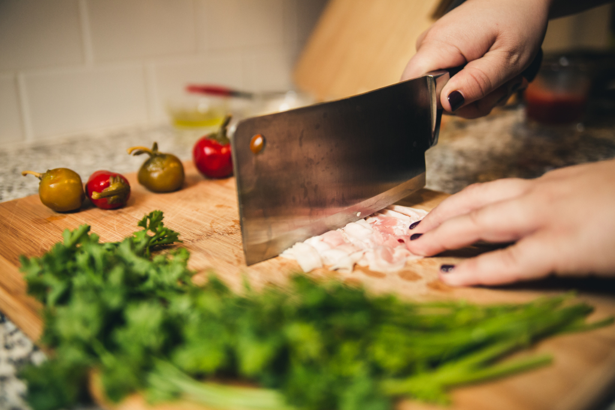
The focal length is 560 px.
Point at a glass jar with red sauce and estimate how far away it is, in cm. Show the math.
Position in the image: (558, 92)
Opposite edges: (537, 121), (580, 62)
Span in the image = √((580 - 537)² + (121 - 62)²) = 73 px
True span ≈ 8.4 cm
Depth = focal length · true span / span in the image = 560 · 8.4 / 73 = 64.4 cm
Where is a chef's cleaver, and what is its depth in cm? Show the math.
Position in the image: (331, 162)
Opposite edges: (240, 212), (449, 76)
Span in the image = √((449 - 240)² + (212 - 76)²) = 249 px
True span ≈ 17.9 cm
Depth = focal length · true span / span in the image = 560 · 17.9 / 249 = 40.3 cm
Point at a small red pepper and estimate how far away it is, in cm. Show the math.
Position in the image: (214, 153)
Opposite edges: (209, 177), (227, 115)
Span in the image = √((227 - 209)² + (177 - 115)²) = 65 px
True span ≈ 5.9 cm
Depth = focal length · true span / span in the image = 560 · 5.9 / 65 = 50.8 cm
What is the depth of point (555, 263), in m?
0.32
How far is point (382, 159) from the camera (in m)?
0.43
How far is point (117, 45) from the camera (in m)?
0.66
